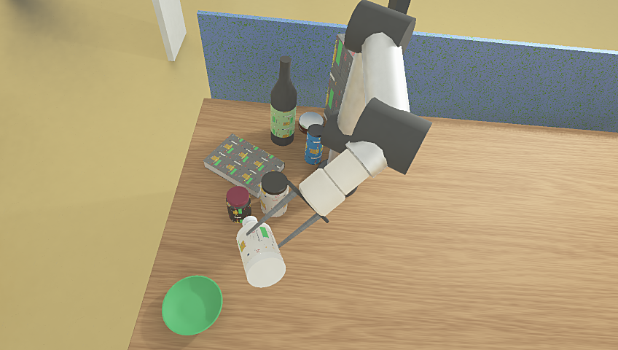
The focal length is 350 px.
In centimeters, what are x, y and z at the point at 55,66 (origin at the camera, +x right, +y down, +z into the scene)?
(-166.9, -71.3, 232.6)

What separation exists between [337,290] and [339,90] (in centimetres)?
56.9

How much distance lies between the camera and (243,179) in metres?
1.015

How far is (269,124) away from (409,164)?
69.9 centimetres

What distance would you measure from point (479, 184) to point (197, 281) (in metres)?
0.882

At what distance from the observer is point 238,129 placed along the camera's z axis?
116.8 centimetres

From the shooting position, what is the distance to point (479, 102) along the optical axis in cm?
138.3

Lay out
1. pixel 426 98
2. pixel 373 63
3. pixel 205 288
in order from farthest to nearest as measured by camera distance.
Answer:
pixel 426 98
pixel 205 288
pixel 373 63

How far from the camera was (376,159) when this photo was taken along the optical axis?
59.6 cm

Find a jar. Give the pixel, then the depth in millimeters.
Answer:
[273, 192], 883 millimeters

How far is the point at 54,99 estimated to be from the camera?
2.150 m

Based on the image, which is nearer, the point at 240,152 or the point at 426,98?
the point at 240,152

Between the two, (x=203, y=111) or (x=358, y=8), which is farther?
(x=203, y=111)

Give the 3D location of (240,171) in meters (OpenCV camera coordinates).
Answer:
(-0.201, -0.010, 1.029)

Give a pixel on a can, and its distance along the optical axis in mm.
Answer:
(308, 120), 1172 mm

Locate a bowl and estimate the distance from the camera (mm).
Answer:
(192,305), 821 mm

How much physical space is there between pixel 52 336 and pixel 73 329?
0.237 feet

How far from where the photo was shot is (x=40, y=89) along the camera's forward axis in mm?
2191

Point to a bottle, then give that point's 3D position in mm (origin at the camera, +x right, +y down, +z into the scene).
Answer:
(283,106), at (-72, -196, 1004)

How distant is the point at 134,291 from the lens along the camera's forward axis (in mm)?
1523

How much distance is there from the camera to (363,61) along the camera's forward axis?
2.250 ft
